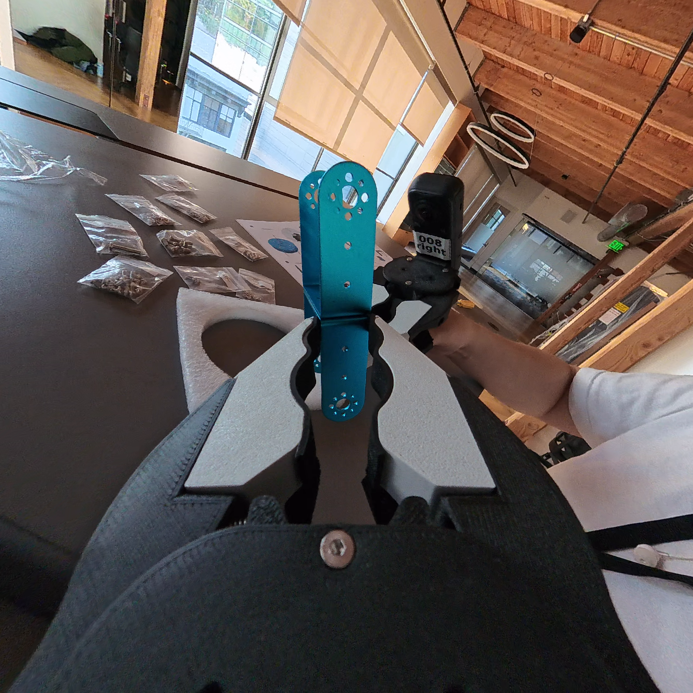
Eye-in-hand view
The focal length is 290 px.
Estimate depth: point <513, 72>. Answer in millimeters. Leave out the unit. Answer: 4649
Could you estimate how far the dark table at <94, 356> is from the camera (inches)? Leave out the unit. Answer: 6.8
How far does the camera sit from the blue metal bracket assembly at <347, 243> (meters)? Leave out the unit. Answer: 0.124
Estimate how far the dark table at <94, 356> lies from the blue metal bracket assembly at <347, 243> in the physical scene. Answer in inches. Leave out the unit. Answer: 6.5
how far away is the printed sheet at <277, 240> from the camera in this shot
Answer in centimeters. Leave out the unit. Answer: 43.9
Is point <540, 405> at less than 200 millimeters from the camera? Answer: nope
